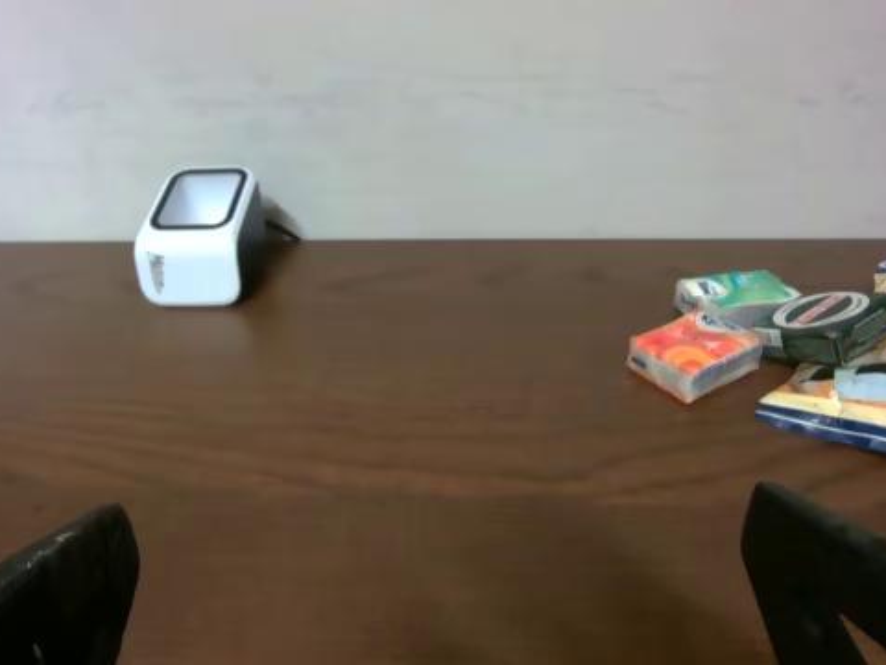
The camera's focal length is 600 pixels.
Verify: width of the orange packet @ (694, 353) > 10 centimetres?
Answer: No
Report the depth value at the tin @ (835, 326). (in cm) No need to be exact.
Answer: 37
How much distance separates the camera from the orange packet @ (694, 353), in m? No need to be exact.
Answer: 0.38
